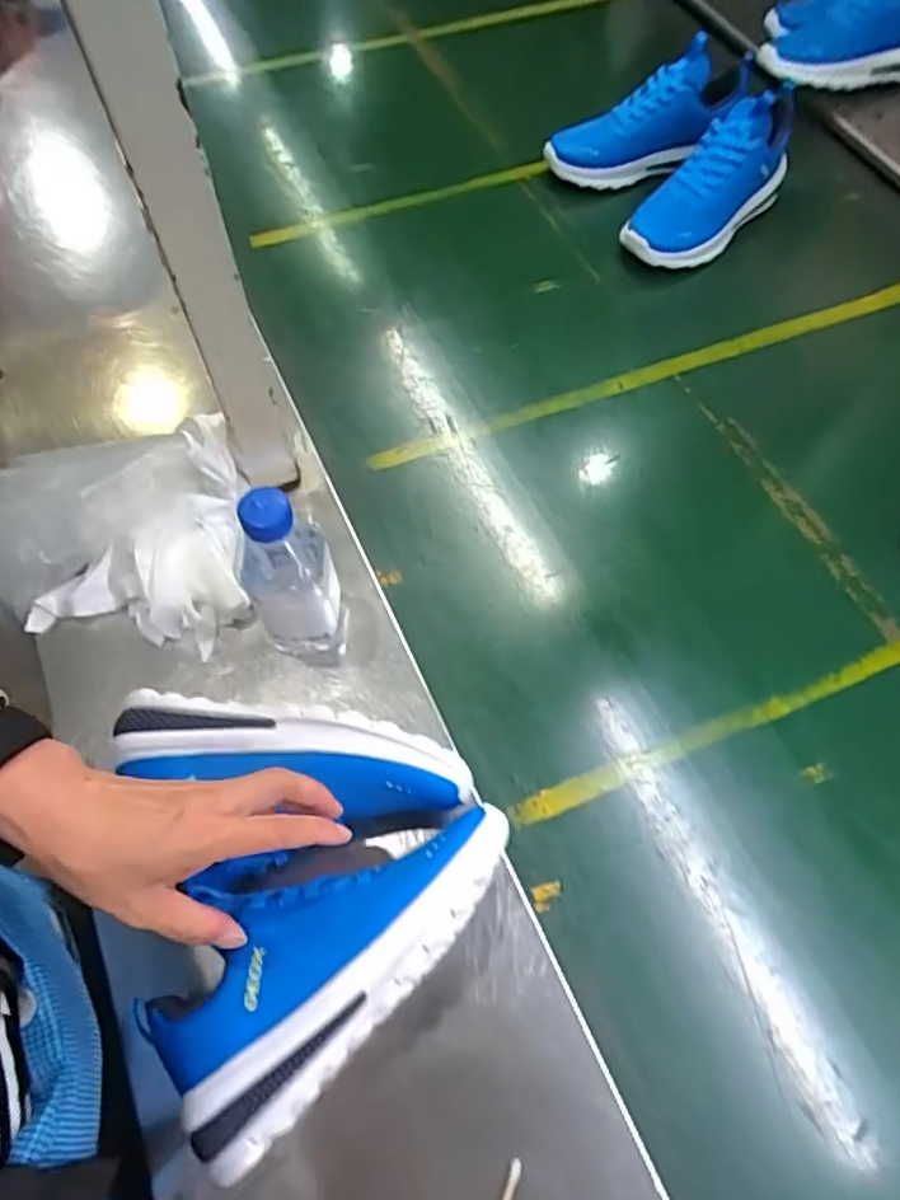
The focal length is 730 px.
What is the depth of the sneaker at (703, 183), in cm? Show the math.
Edges: (790, 92), (641, 262)
Real span parallel to the image plane ≈ 24.6 cm
Span in the image = √((790 - 641)² + (262 - 92)²) = 226 px
Depth = focal length × real span / span in the image = 730 × 24.6 / 226 = 79.5 cm
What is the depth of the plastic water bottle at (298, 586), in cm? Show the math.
Edges: (261, 487), (315, 664)
Real span parallel to the image plane ≈ 13.0 cm
Span in the image = √((315 - 261)² + (664 - 487)²) = 185 px
Depth = focal length × real span / span in the image = 730 × 13.0 / 185 = 51.3 cm
